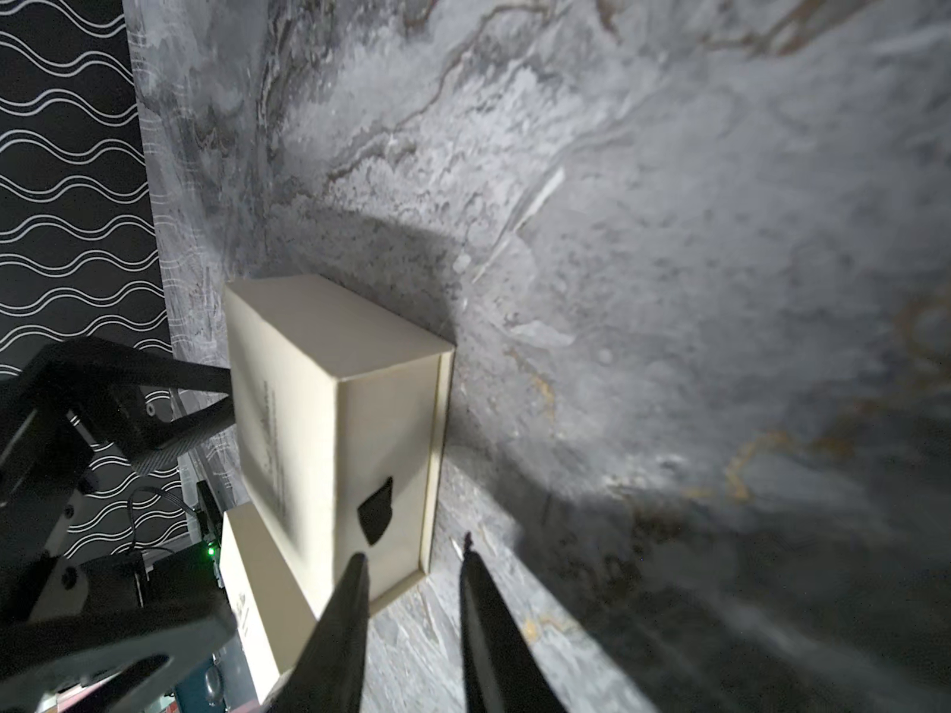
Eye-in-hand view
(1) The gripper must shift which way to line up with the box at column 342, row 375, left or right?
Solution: Left
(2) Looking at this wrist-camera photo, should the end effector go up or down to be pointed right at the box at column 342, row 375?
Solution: Up
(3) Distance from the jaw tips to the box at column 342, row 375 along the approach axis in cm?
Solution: 1.1 cm
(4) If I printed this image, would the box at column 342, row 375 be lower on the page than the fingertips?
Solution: No
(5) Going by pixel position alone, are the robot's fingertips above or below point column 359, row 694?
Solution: Above
